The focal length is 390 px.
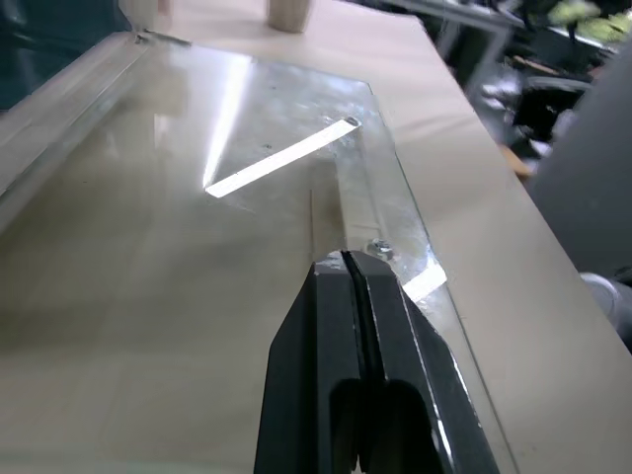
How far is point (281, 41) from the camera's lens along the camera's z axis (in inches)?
16.01

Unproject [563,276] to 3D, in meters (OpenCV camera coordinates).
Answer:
(0.144, 0.022, 0.223)

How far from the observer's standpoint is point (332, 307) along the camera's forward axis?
0.069 m

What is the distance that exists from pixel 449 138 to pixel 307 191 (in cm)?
16.8

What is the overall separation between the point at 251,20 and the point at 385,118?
24.0 cm

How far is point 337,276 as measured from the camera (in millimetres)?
76

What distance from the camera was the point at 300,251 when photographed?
0.176 meters

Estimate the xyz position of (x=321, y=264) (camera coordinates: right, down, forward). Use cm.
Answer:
(0.1, 0.5, 8.2)

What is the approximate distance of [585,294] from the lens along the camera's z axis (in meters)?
0.215

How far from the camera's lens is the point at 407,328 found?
0.211 ft

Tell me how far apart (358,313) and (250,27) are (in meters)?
0.435

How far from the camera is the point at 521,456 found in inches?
5.34

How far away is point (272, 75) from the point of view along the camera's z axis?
11.97 inches

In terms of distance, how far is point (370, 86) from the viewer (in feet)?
1.140

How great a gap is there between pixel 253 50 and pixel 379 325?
348 mm

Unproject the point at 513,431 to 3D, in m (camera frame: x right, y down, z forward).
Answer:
(0.073, 0.071, 0.142)

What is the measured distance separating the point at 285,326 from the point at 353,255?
0.069 ft

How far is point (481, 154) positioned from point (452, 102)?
0.319 ft
